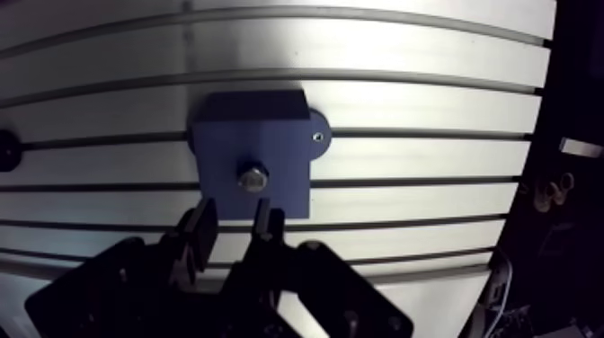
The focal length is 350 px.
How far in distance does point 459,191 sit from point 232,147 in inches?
9.30

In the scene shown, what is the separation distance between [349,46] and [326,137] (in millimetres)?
76

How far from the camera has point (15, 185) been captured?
299mm

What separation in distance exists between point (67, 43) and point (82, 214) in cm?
18.0

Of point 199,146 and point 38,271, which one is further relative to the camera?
point 38,271

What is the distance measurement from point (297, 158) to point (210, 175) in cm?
5.7

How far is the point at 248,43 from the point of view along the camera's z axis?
246 millimetres

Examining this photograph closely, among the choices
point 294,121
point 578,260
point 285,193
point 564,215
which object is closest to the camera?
point 294,121

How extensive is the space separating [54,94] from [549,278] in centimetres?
276.1

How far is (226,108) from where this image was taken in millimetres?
229

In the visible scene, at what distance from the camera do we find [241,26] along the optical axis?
0.239 m

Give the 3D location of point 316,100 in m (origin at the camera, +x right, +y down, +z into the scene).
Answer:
(0.015, -0.063, 0.272)

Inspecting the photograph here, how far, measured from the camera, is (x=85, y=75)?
24.5cm

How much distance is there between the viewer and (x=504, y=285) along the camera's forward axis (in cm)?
38.6

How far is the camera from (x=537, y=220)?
164.8 centimetres

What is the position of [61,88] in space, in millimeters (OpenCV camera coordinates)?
(-214, -81, 249)

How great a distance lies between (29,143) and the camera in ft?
0.921

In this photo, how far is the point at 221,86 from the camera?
0.861 feet

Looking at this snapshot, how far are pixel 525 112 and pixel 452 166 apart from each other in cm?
9.7

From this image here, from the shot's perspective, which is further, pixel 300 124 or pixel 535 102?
pixel 535 102

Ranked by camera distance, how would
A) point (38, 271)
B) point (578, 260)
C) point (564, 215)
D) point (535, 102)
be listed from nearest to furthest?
point (535, 102) < point (38, 271) < point (564, 215) < point (578, 260)

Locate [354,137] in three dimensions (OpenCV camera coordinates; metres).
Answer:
(0.048, -0.034, 0.291)
